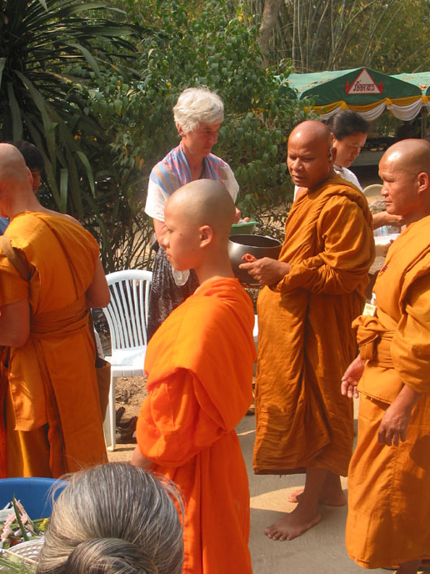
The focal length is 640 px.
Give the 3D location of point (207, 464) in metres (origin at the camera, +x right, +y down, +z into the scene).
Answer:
(-0.02, 0.55, 1.96)

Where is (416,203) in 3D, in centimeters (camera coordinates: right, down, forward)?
(78, -32, 247)

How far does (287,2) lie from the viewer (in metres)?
23.7

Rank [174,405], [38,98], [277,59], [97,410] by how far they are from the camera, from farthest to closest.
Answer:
[277,59], [38,98], [97,410], [174,405]

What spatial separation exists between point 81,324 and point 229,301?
108 cm

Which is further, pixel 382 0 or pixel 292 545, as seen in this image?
pixel 382 0

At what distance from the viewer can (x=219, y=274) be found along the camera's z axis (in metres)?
2.09

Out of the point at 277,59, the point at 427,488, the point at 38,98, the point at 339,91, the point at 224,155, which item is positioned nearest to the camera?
the point at 427,488

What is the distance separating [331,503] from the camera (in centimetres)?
350

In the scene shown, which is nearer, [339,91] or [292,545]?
[292,545]

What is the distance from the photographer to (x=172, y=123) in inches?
228

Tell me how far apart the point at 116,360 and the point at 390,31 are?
86.9 feet

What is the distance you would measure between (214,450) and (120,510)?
92 centimetres

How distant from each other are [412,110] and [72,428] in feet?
58.7

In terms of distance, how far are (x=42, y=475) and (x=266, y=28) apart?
16412mm

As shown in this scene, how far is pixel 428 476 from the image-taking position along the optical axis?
2485 millimetres

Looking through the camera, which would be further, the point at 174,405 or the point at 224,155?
the point at 224,155

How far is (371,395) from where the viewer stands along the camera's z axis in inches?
99.4

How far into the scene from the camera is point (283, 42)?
2400cm

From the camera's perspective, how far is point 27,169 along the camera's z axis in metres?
2.76

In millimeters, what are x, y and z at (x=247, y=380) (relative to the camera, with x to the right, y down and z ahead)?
(104, 295, 2011)

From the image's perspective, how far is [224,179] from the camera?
3.79 m

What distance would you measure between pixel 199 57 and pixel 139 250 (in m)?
2.20
